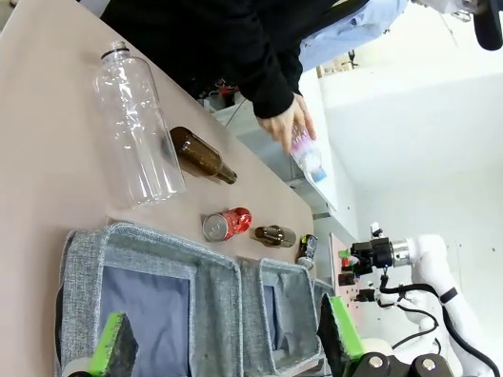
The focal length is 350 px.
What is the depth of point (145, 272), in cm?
48.0
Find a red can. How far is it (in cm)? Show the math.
Location: (227, 224)
Edges: (224, 212), (231, 237)
Apparent size = √((231 − 224)² + (237 − 212)²) = 26 px
Actual size ≈ 4.8 cm
Depth = focal length × actual size ÷ apparent size = 350 × 4.8 ÷ 26 = 64.6 cm
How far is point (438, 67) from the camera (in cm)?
172.7
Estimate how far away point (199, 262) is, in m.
0.56
